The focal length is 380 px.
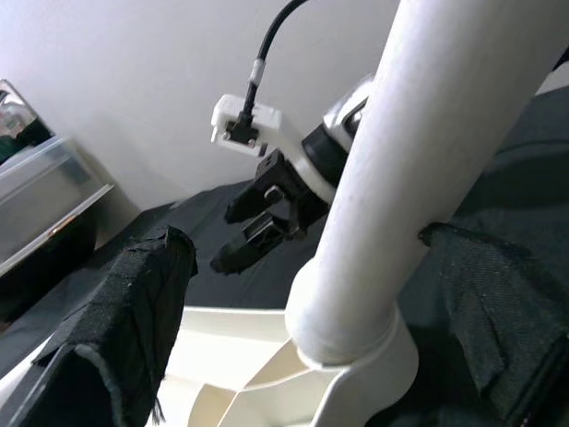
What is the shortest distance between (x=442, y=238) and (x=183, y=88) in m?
0.66

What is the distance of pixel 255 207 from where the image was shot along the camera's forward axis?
322 millimetres

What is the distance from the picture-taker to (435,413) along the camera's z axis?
0.656 feet

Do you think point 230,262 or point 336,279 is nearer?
point 336,279

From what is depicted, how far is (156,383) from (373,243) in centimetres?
9.0

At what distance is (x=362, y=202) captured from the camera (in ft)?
0.43

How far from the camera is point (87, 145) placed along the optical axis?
2.919ft

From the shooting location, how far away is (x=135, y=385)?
0.217 feet

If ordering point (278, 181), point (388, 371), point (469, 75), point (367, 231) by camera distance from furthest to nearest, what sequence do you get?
point (278, 181), point (388, 371), point (367, 231), point (469, 75)

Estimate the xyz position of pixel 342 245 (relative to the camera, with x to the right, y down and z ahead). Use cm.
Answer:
(2.3, 1.3, 15.1)

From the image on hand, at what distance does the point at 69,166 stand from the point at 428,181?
0.88 meters

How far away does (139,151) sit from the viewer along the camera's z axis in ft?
2.81

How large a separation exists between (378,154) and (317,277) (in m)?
0.08

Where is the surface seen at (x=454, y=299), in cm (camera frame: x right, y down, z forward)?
(4.0, 2.0, 8.7)

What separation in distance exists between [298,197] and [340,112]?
0.07 m

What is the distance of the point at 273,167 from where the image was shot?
0.962 feet

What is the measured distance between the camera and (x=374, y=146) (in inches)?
4.72

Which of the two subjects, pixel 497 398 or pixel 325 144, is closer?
pixel 497 398

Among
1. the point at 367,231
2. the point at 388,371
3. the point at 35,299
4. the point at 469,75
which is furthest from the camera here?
the point at 35,299

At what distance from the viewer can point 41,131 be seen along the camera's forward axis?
839mm

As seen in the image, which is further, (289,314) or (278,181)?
(278,181)

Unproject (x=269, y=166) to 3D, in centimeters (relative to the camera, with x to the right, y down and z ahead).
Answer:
(-1.2, -3.7, 29.7)
